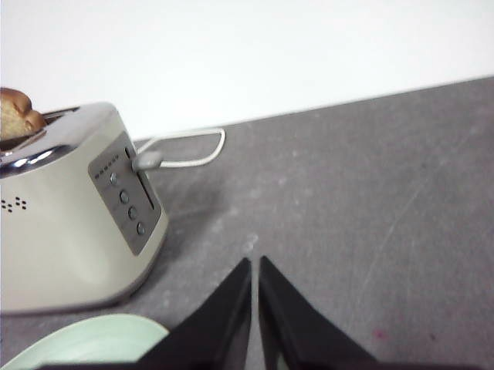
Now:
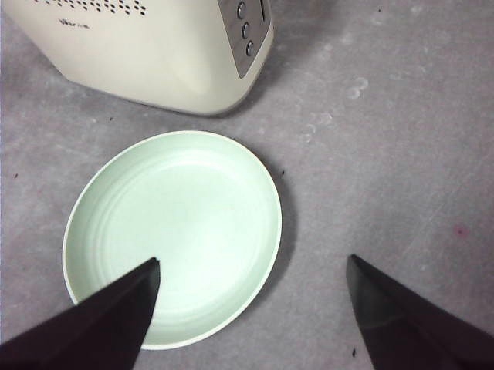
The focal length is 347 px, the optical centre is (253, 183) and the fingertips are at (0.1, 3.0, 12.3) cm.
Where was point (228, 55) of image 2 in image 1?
[116, 234]
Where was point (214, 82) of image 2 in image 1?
[109, 266]
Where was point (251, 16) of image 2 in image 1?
[136, 202]
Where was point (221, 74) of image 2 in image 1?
[114, 255]
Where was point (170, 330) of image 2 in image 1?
out of view
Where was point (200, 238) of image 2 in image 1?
out of view
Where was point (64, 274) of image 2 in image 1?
out of view
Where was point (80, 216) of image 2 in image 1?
out of view
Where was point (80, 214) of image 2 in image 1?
out of view
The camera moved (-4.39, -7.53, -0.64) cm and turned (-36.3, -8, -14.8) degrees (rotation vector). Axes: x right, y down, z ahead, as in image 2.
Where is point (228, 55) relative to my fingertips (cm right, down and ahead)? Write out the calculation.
Match in image 1: (116, 234)
Lens distortion: small
Corrected for the turn = (116, 234) rotated by (36.3, 8, 14.8) degrees = (176, -33)
Shift in y = -33 - 55 = -88 px
Pixels from centre = -33 - 183 = -216 px
Depth = (focal length * move down - pixels from centre * move ahead) / shift = (347 * (-7.53) - (-216) * (-0.64)) / (-88) = (-2612.91 - 138.24) / (-88) = -2751.15 / (-88) = 31.3 cm
Right of the camera = (x - centre x) * depth / focal length = (228 - 253) * 31.3 / 347 = -2.3 cm
Down from the camera = (y - centre y) * depth / focal length = (55 - 183) * 31.3 / 347 = -11.5 cm
Offset = (right, down, depth) - fingertips = (-2.3, -11.5, 31.3) - (0.1, 3.0, 12.3) = (-2.4, -14.5, 19.0) cm
Between the fingers? no
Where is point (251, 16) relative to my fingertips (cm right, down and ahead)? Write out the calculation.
Match in image 1: (136, 202)
Lens distortion: small
Corrected for the turn = (136, 202) rotated by (36.3, 8, 14.8) degrees = (201, -70)
Shift in y = -70 - 16 = -86 px
Pixels from centre = -70 - 183 = -253 px
Depth = (focal length * move down - pixels from centre * move ahead) / shift = (347 * (-7.53) - (-253) * (-0.64)) / (-86) = (-2612.91 - 161.92) / (-86) = -2774.83 / (-86) = 32.3 cm
Right of the camera = (x - centre x) * depth / focal length = (251 - 253) * 32.3 / 347 = -0.2 cm
Down from the camera = (y - centre y) * depth / focal length = (16 - 183) * 32.3 / 347 = -15.5 cm
Offset = (right, down, depth) - fingertips = (-0.2, -15.5, 32.3) - (0.1, 3.0, 12.3) = (-0.3, -18.5, 20.0) cm
Between the fingers? no
